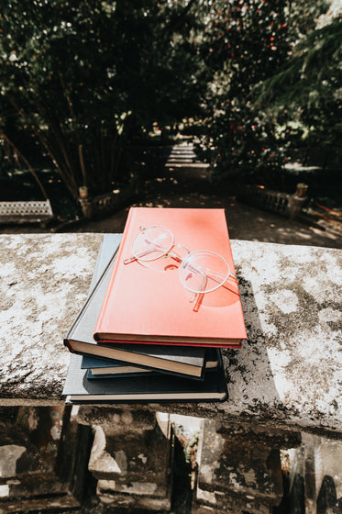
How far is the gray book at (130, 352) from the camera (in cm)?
40.1
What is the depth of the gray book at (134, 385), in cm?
42.1
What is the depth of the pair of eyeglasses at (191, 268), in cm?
47.7
